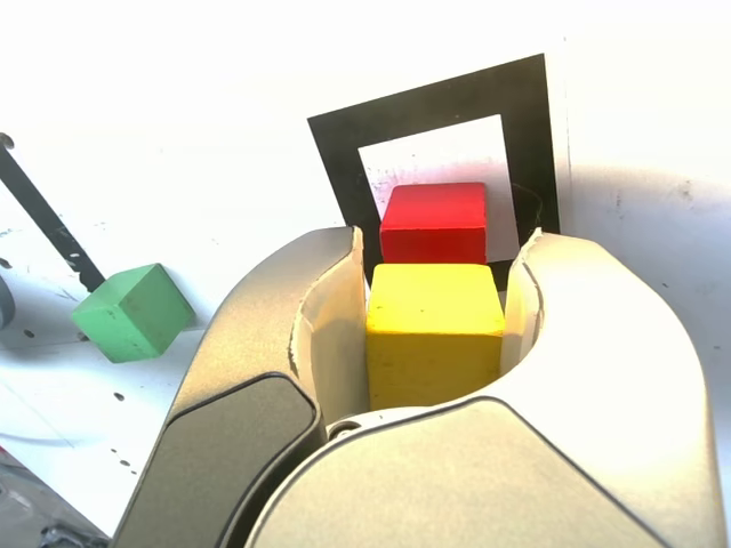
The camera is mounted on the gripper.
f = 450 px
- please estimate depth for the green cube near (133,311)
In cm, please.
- It's 24.3 centimetres away.
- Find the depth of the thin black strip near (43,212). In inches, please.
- It's roughly 10.3 inches from the lens.
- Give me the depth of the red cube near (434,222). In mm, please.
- The camera is 174 millimetres from the red cube near (434,222).
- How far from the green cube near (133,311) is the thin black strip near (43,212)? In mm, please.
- It's about 86 millimetres.
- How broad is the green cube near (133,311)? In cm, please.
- Something like 5.7 centimetres.
